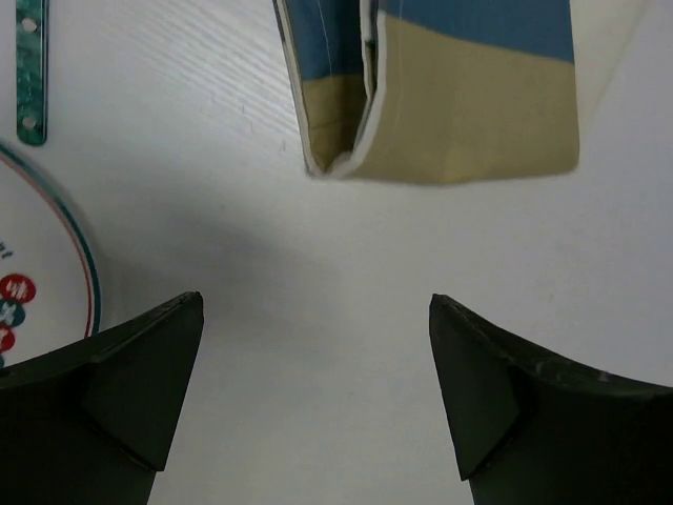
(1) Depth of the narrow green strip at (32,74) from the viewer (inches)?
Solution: 8.1 inches.
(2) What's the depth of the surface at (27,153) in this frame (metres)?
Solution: 0.218 metres, roughly.
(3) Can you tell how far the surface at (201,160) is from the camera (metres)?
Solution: Approximately 0.242 metres.
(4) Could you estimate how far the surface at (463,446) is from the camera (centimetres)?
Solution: Its depth is about 11.1 centimetres.
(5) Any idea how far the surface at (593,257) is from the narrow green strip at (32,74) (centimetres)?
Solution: Straight line: 40.5 centimetres.
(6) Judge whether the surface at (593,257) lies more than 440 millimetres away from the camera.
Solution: No.
